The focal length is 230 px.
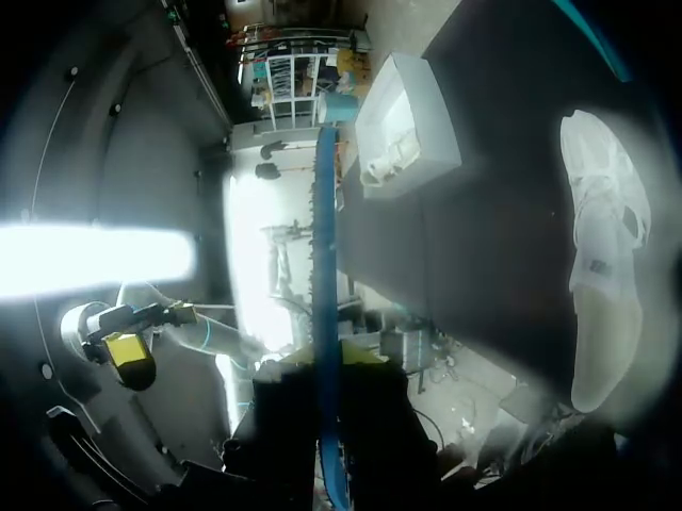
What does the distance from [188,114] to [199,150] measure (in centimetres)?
118.3

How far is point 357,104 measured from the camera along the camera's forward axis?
292.7 centimetres

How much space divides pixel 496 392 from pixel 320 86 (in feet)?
15.530

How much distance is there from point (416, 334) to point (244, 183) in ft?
14.845

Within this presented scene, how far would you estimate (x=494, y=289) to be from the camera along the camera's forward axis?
12.67 inches

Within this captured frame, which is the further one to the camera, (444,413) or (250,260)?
(250,260)

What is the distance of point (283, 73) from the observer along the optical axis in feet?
8.431

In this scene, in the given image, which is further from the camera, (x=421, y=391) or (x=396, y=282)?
(x=421, y=391)

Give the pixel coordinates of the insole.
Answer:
(607, 339)

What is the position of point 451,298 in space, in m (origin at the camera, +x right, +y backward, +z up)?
(0.273, -0.466, -0.094)

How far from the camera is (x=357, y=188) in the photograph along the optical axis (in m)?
1.159

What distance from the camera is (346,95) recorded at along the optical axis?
9.429ft

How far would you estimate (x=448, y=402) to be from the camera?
1533 millimetres

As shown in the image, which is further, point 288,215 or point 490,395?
point 288,215

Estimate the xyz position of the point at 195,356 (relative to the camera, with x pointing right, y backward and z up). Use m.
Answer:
(-2.180, -2.834, -1.548)

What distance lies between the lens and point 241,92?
3896 mm

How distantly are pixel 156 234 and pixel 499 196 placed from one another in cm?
354.4

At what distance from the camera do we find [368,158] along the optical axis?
67.8 cm
